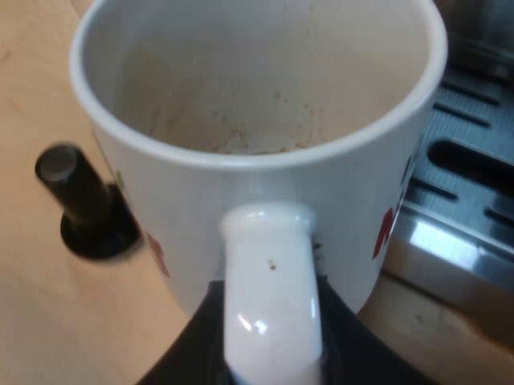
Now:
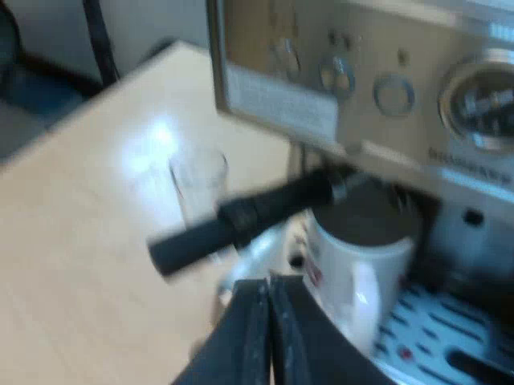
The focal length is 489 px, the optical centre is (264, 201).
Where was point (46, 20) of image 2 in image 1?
out of view
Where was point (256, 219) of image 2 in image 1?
out of view
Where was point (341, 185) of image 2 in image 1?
out of view
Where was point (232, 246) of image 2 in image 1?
out of view
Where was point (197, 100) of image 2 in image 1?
out of view
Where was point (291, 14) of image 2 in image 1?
out of view
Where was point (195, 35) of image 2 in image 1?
out of view
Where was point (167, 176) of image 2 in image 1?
out of view
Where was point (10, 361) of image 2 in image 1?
out of view
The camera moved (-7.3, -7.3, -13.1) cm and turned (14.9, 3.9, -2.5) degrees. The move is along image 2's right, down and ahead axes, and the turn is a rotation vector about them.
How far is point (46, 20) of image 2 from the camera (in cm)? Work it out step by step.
Match in image 1: out of view, so can't triangulate
Estimated depth ~ 186.7 cm
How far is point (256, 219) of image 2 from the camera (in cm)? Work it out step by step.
Match in image 1: out of view, so can't triangulate
Estimated depth ~ 28.6 cm
